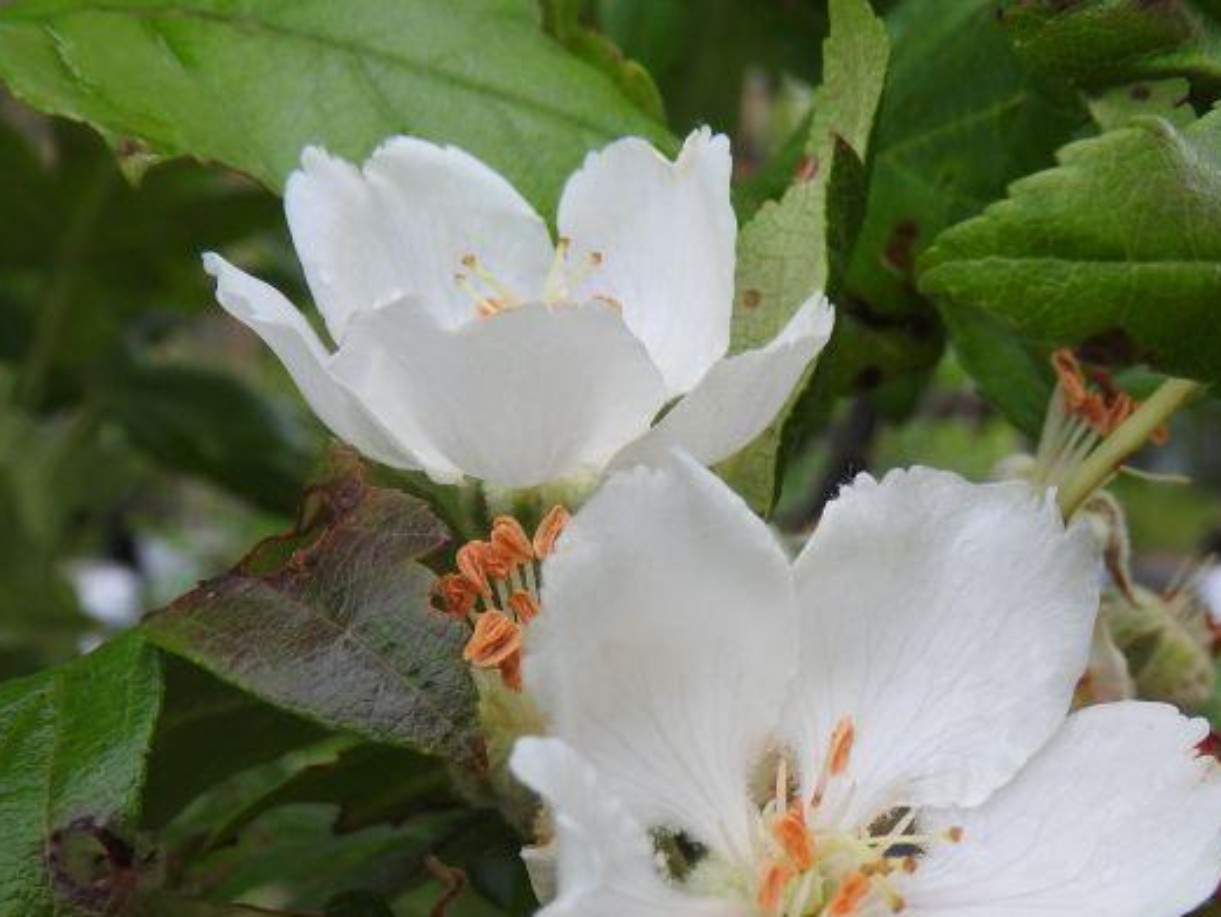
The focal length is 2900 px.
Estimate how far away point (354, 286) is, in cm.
17.2
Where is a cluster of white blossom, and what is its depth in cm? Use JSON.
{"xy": [768, 684], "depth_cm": 16.1}
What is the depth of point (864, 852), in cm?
16.4
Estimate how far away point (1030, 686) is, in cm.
16.2
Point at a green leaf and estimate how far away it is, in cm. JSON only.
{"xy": [1175, 263], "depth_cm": 15.8}
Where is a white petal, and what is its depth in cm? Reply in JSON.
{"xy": [665, 646], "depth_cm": 15.5}
